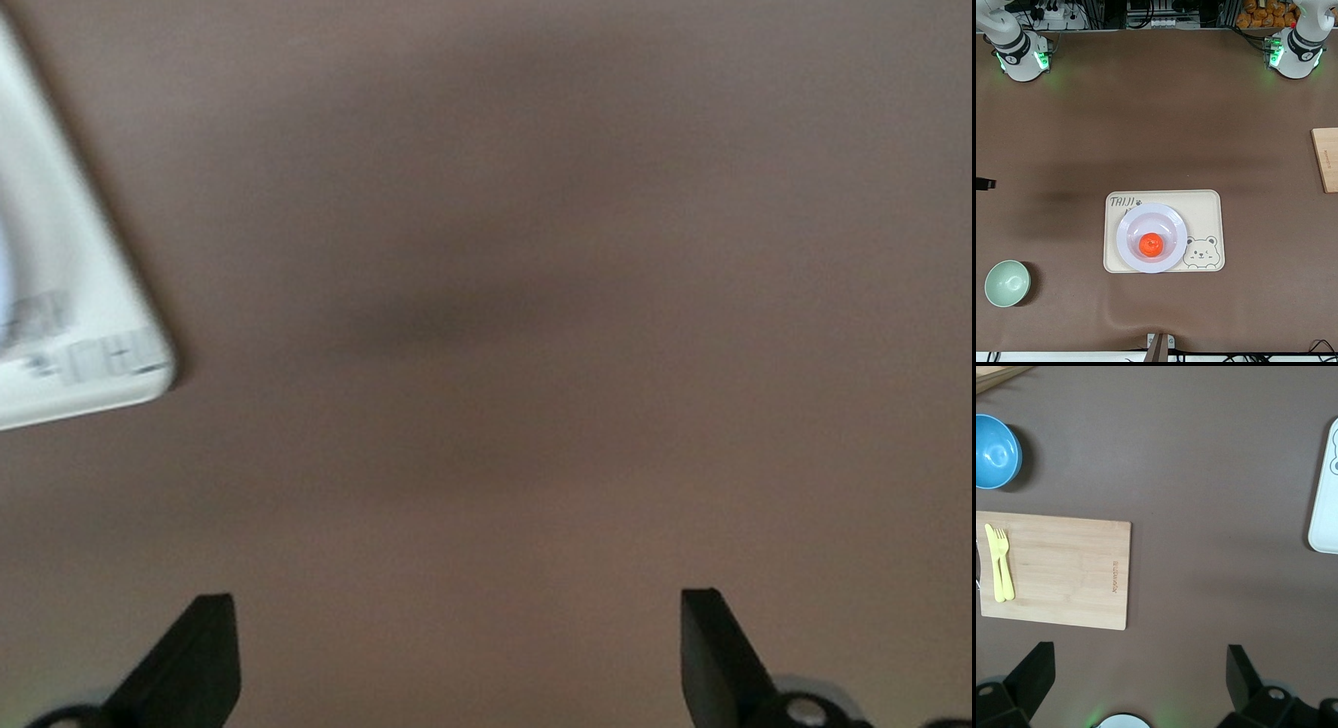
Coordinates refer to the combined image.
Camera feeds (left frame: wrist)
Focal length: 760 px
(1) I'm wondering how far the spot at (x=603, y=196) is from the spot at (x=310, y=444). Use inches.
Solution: 10.2 inches
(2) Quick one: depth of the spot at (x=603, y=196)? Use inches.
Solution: 15.6 inches
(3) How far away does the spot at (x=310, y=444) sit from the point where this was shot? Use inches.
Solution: 20.3 inches
